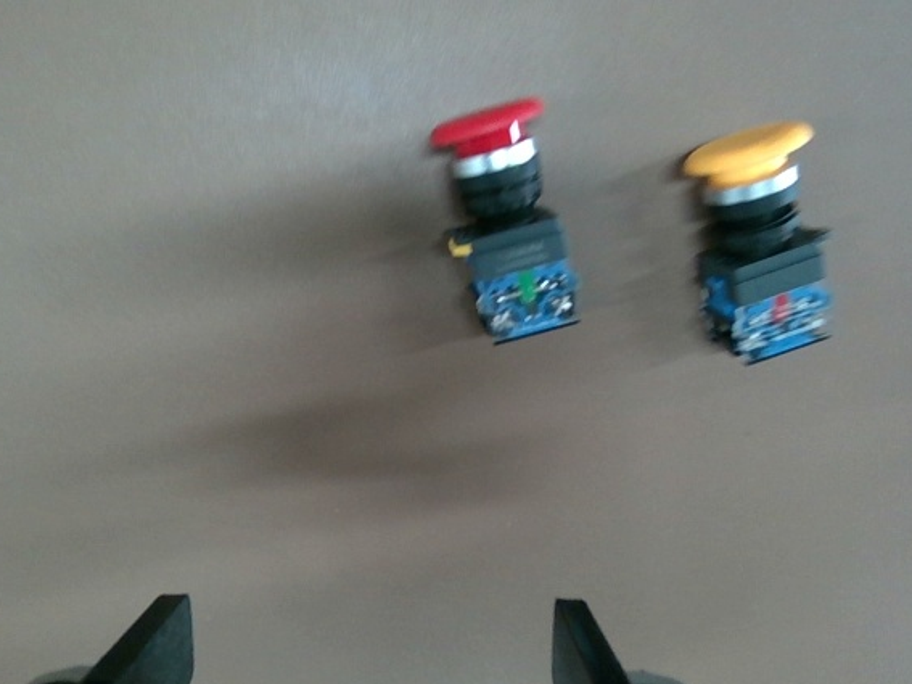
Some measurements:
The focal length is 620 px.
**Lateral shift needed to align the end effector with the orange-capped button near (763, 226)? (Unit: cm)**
right by 13.5 centimetres

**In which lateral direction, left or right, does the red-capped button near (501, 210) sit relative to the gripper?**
right

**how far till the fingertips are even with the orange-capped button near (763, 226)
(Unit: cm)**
approximately 7.0 centimetres

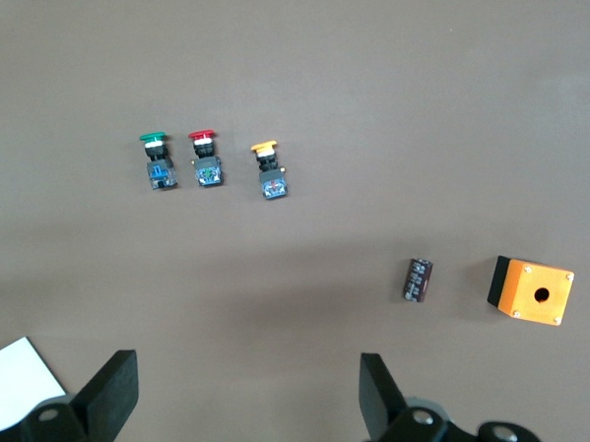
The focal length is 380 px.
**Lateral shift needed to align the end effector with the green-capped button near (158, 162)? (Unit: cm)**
left by 15.6 centimetres

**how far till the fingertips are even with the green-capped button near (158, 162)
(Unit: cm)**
approximately 39.8 centimetres

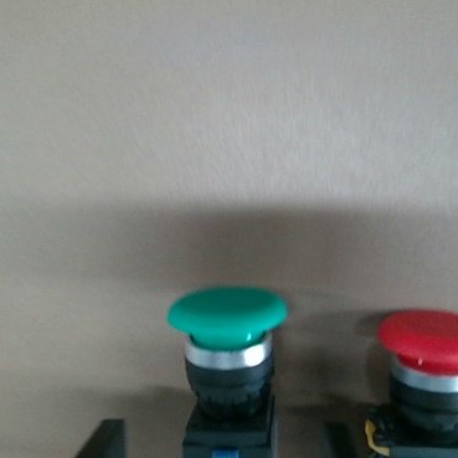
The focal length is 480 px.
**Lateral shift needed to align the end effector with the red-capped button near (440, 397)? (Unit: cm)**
right by 6.9 centimetres

